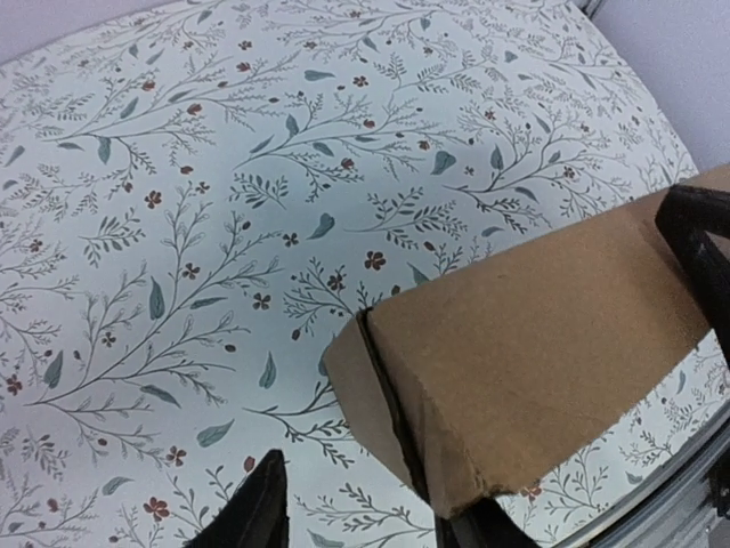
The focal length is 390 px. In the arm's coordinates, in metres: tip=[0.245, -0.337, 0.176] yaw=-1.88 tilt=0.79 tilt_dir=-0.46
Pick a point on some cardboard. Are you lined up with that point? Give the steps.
Cardboard: pixel (584, 296)
Where the gripper would land if lowered straight down: (323, 427)
Offset right in the image ≈ 0.067 m
Offset up in the image ≈ 0.047 m
Image right, in the arm's axes = (cos(yaw), sin(yaw)) = (cos(-1.88), sin(-1.88)) = (-0.304, -0.953)
Image up, in the arm's axes = (-sin(yaw), cos(yaw)) = (0.953, -0.304)
Move = offset right · image right + offset up · image up = 0.067 · (-0.304, -0.953) + 0.047 · (0.953, -0.304) = (0.024, -0.078) m
Goal = tip + move = (0.245, -0.337) + (0.024, -0.078) = (0.269, -0.415) m
Length of the move = √(0.024² + (-0.078)²) = 0.082 m
Lined up (within 0.02 m)? 0.082 ≥ 0.02, so no
